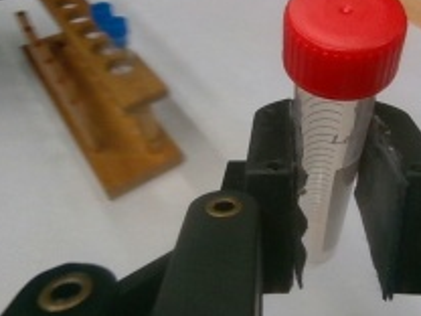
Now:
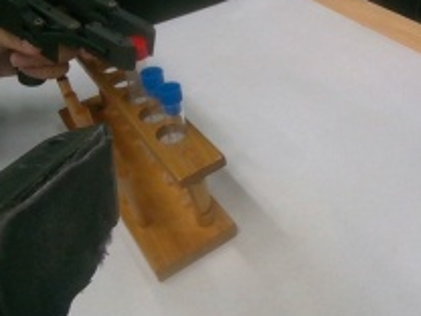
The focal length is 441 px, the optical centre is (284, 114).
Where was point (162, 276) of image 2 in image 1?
[112, 196]
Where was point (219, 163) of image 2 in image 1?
[161, 93]
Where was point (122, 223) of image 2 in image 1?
[76, 148]
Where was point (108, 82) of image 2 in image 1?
[64, 17]
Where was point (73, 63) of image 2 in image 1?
[31, 0]
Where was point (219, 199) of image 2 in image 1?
[169, 131]
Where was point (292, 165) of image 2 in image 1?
[241, 103]
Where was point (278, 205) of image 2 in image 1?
[224, 138]
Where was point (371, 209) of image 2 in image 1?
hidden
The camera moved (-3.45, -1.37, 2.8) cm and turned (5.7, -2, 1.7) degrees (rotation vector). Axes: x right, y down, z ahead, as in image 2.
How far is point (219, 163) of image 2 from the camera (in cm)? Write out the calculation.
Match in image 1: (161, 93)
Lens distortion: small
With the camera's turn undone = (161, 93) rotated by (-5.7, 2, -1.7) degrees = (177, 140)
Shift in x = 177 - 219 = -42 px
Pixels from centre = 177 - 284 = -107 px
Depth = (focal length × move right - pixels from centre × move ahead) / shift = (441 × (-3.45) - (-107) × 2.8) / (-42) = (-1521.45 - (-299.6)) / (-42) = -1221.85 / (-42) = 29.1 cm
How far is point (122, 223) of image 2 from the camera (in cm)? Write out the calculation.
Match in image 1: (76, 148)
Lens distortion: small
With the camera's turn undone = (76, 148) rotated by (-5.7, 2, -1.7) degrees = (94, 198)
Shift in x = 94 - 122 = -28 px
Pixels from centre = 94 - 284 = -190 px
Depth = (focal length × move right - pixels from centre × move ahead) / shift = (441 × (-3.45) - (-190) × 2.8) / (-28) = (-1521.45 - (-532)) / (-28) = -989.45 / (-28) = 35.3 cm
